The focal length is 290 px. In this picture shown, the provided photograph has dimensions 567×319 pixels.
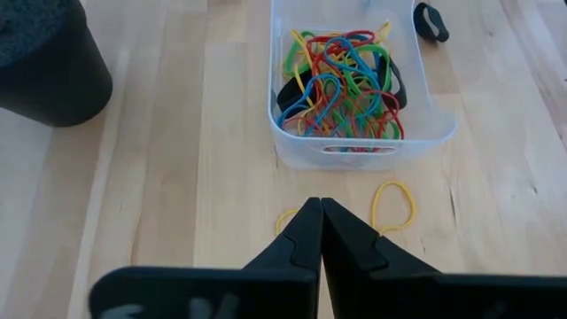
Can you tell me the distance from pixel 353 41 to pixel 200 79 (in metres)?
0.165

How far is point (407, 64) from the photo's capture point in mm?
327

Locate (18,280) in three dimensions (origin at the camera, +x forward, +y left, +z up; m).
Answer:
(0.228, 0.215, -0.094)

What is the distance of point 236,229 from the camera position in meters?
0.251

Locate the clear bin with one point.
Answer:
[363,142]

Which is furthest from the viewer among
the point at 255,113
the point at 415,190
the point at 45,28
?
the point at 255,113

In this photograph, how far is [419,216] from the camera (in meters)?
0.262

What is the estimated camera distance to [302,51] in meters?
0.308

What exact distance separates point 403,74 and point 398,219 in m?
0.165

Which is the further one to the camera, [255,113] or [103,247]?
[255,113]

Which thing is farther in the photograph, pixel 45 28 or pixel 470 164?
pixel 470 164

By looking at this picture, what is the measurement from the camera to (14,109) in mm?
233

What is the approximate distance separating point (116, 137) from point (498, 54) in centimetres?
43.6

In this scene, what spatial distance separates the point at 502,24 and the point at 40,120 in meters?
0.526

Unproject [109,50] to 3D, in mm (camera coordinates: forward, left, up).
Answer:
(315, 196, 125)

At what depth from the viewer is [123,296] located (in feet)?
0.118

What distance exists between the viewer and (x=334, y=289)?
8.5 cm

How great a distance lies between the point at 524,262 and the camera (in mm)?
251
